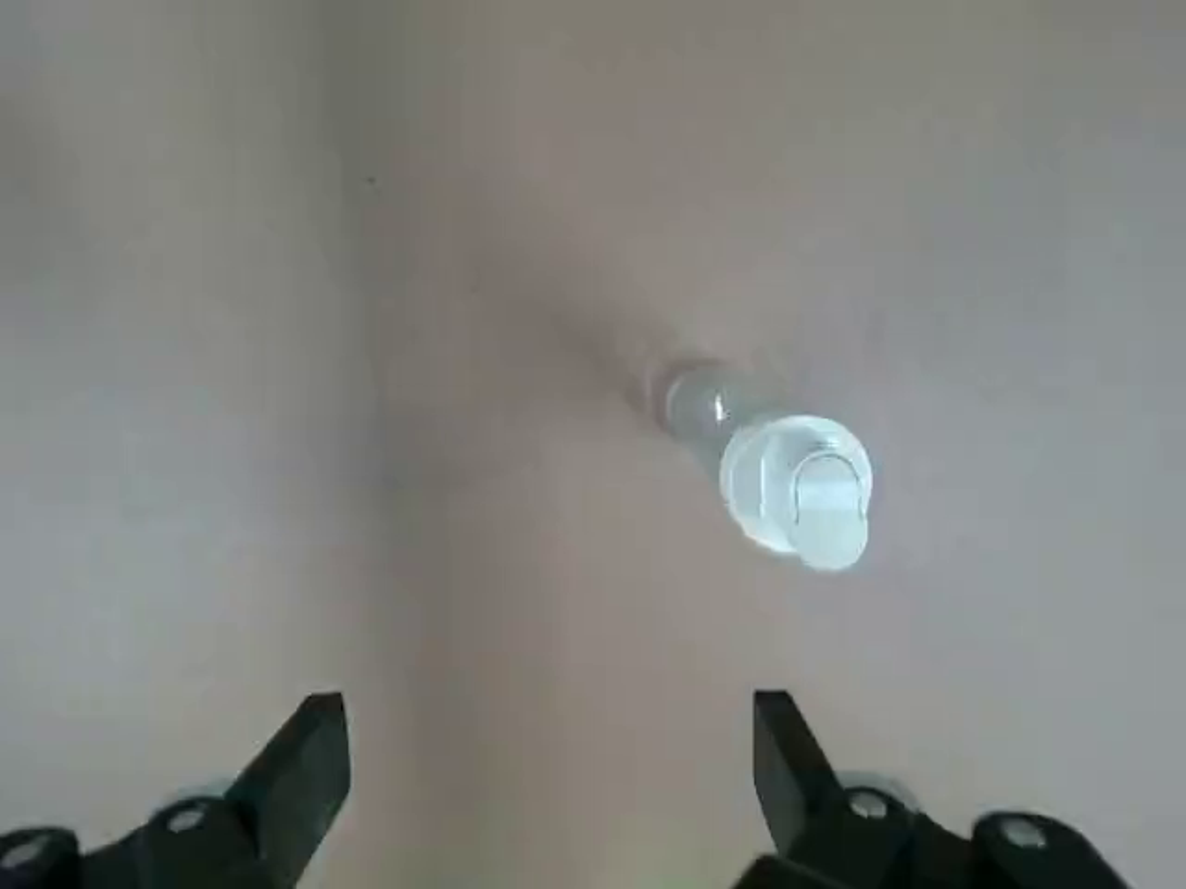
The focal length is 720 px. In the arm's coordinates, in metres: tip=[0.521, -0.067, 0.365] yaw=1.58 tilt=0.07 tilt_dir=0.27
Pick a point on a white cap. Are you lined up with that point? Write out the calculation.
White cap: pixel (797, 473)
Where the gripper would land: (576, 433)
Gap right in the picture ≈ 0.085 m
Gap up in the picture ≈ 0.023 m (measured parallel to the ground, though from here the point appears below the landing spot)
Picture right, in the arm's axes = (cos(yaw), sin(yaw)) = (cos(1.58), sin(1.58)) = (-0.009, 1.000)
Picture up, in the arm's axes = (-sin(yaw), cos(yaw)) = (-1.000, -0.009)
Move = gap right × picture right + gap up × picture up = 0.085 × (-0.009, 1.000) + 0.023 × (-1.000, -0.009) = (-0.024, 0.085) m
Goal = tip + move = (0.521, -0.067) + (-0.024, 0.085) = (0.497, 0.018) m
Length of the move = √((-0.024)² + 0.085²) = 0.088 m
Lined up (within 0.02 m)? 0.088 ≥ 0.02, so no
